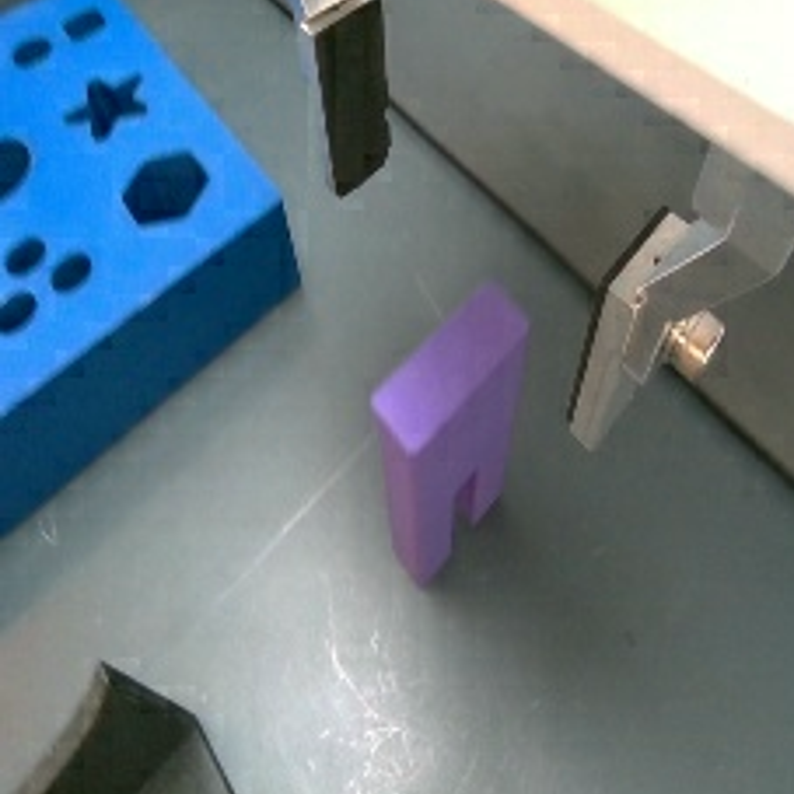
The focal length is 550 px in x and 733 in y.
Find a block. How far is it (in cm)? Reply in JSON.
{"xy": [442, 421], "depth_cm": 16.5}
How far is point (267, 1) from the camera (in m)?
0.441
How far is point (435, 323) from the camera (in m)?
0.305
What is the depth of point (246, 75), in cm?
40.1
